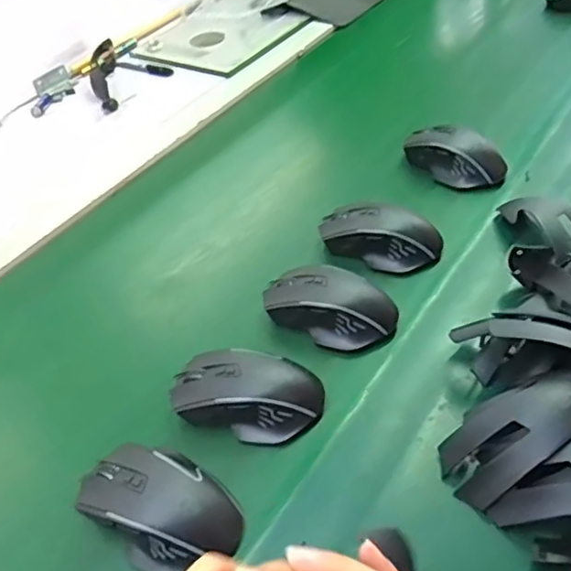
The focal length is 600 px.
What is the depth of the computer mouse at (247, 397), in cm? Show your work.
Edges: (175, 377), (323, 414)
Actual size ≈ 11.9 cm
Size in the image = √((323 - 175)² + (414 - 377)²) = 153 px
Depth = focal length · actual size / size in the image = 600 · 11.9 / 153 = 46.7 cm
